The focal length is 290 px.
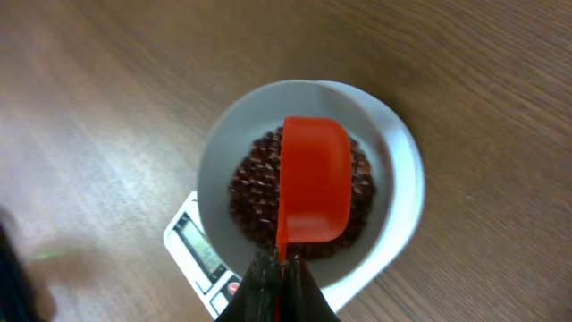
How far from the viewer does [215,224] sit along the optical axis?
0.600 feet

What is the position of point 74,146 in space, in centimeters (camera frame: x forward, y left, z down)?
(37.6, 27.3, -1.9)

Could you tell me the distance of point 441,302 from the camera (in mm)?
198

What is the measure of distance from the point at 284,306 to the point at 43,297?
447 mm

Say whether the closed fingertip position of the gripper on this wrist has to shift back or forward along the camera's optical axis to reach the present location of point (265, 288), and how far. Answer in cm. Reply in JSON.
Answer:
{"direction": "back", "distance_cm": 2.7}

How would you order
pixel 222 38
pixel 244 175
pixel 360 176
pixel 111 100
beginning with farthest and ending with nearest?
pixel 111 100, pixel 222 38, pixel 244 175, pixel 360 176

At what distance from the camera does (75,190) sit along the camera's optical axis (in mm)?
364

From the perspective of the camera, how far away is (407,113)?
0.224m

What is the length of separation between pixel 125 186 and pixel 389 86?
296 millimetres

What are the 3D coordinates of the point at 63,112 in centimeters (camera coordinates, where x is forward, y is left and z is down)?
(39.6, 30.4, -6.7)

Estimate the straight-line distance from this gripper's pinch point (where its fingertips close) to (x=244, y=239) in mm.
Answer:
97

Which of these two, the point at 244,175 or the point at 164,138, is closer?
the point at 244,175

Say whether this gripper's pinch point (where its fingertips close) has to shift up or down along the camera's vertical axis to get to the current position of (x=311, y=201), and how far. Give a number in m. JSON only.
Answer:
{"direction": "up", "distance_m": 0.018}

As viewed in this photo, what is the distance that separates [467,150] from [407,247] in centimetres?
8.2

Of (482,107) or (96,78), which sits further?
(96,78)

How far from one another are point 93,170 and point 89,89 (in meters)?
0.110

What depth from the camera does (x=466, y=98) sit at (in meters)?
0.209

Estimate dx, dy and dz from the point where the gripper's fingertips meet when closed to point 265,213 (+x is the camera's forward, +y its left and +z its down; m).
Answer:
(0.101, 0.012, 0.001)

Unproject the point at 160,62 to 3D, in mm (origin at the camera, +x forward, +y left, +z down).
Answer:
(335, 143, -114)

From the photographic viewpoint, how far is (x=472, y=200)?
200 millimetres

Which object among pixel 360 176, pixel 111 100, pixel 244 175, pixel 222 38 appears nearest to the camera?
pixel 360 176

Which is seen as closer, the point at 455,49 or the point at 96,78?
the point at 455,49

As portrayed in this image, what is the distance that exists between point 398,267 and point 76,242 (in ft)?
1.197

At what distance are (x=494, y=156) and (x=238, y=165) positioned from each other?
0.585 feet

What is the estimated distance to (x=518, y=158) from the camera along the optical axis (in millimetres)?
193

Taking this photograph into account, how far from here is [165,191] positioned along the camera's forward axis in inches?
12.03

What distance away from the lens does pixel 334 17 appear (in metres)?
0.258
